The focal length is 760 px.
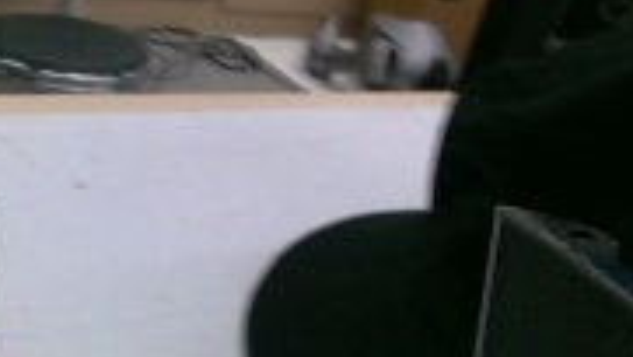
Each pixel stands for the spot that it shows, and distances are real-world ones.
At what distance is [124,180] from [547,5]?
1.345 m

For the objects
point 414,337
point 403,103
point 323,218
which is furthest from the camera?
point 403,103

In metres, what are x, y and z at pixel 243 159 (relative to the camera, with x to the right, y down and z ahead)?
(-0.047, -0.012, 0.473)

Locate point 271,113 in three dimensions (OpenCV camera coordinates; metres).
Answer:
(-0.035, -0.046, 0.555)

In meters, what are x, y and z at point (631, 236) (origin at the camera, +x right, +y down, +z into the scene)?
(0.092, 0.018, 0.250)

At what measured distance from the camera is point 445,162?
30.6 cm

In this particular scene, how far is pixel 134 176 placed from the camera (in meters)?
0.416

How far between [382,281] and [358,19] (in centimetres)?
332.4

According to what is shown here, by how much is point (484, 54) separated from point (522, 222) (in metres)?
1.580

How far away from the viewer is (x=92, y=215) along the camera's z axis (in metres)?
0.366

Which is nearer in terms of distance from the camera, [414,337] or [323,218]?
[414,337]

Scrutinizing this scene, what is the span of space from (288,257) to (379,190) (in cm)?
12.4

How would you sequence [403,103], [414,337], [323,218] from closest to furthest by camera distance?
[414,337] < [323,218] < [403,103]

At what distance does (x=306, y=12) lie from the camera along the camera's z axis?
3.397m

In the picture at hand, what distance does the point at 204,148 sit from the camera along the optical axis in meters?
0.473

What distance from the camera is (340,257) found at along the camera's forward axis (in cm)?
38.2

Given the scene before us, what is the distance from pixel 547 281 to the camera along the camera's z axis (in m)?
0.100

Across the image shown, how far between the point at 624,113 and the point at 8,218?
25.5cm

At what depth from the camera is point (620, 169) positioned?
0.845ft

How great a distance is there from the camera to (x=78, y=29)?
4.534 feet

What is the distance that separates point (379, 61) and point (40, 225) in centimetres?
238.3

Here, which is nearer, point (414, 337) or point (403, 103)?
point (414, 337)
